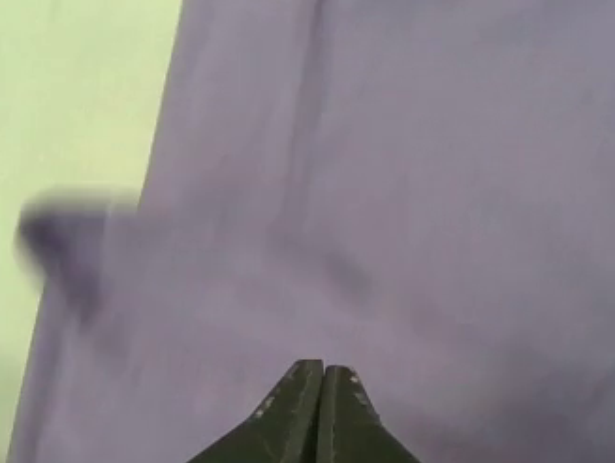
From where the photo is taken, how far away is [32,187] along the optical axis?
0.353 m

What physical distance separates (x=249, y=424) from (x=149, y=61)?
0.806ft

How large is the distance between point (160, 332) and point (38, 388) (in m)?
0.074

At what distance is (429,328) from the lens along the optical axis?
25.1 cm

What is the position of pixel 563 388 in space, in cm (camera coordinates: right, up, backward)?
(8.1, -5.0, -22.6)

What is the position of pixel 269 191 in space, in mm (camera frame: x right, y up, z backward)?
(-14, 15, -289)

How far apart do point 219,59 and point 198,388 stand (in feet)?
0.436

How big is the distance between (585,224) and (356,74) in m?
0.101

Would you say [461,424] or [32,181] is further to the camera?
[32,181]

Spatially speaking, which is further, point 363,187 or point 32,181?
point 32,181

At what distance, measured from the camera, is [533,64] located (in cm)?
24.5

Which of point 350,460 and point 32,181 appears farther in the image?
point 32,181

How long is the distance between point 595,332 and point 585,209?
39 millimetres

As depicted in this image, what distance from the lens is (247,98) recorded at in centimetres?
29.9

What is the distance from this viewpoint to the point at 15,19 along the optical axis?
1.217 ft

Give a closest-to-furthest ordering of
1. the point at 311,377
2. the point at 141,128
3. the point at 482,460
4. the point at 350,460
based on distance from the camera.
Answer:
the point at 350,460
the point at 311,377
the point at 482,460
the point at 141,128

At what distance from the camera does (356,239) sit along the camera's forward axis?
269 millimetres

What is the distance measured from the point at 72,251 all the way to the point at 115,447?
8.9 cm

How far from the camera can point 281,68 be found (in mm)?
293

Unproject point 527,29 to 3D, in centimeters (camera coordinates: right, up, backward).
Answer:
(7.3, 6.7, -24.8)

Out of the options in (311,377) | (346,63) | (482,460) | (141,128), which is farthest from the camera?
(141,128)

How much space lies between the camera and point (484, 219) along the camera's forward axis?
24.6 centimetres

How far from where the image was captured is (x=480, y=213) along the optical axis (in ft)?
0.811
